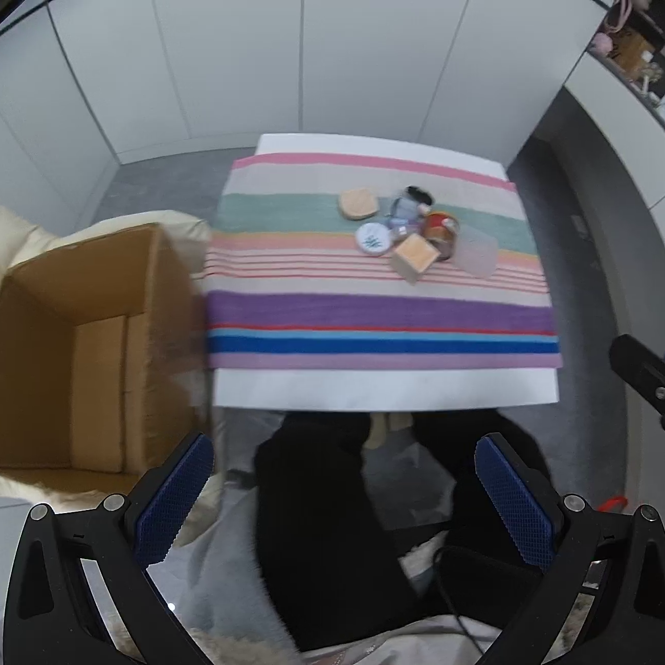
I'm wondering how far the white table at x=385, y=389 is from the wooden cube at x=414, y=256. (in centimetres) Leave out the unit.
19.4
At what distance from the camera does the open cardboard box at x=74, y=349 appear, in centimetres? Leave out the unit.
42.3
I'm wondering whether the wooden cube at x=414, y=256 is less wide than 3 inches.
Yes.
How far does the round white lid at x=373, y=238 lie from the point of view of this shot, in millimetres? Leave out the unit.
469
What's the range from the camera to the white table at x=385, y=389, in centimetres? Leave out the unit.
42.7
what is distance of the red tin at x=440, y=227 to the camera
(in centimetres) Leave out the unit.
44.4
